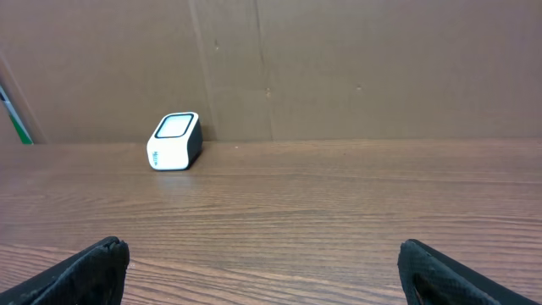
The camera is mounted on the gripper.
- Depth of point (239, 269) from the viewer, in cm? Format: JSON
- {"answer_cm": 32.1}
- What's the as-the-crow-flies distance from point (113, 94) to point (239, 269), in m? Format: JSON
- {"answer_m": 0.628}
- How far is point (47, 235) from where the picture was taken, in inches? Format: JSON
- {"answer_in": 16.6}
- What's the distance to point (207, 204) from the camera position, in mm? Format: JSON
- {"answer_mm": 447}
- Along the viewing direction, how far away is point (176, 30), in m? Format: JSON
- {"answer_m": 0.604}
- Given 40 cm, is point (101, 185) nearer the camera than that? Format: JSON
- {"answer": false}
